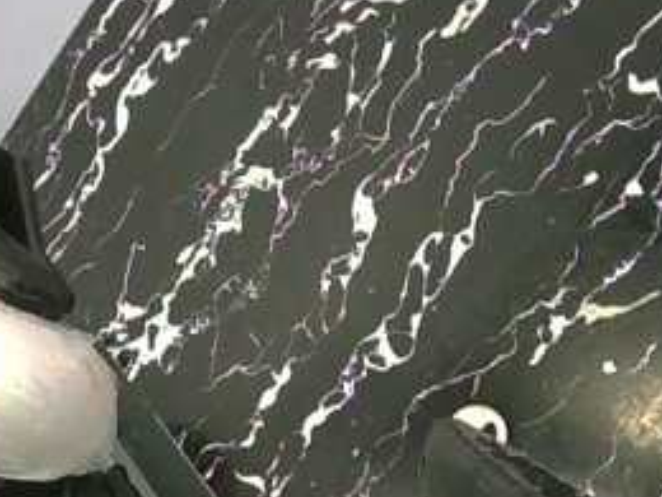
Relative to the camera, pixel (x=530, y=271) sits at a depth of fifty centimetres.
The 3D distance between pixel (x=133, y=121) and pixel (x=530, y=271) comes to thirty-one centimetres.
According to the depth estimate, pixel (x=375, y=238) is fifty-five centimetres from the camera.
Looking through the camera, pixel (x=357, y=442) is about fifty-two centimetres away.
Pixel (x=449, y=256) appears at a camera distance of fifty-two centimetres.
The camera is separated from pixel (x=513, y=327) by forty-nine centimetres.
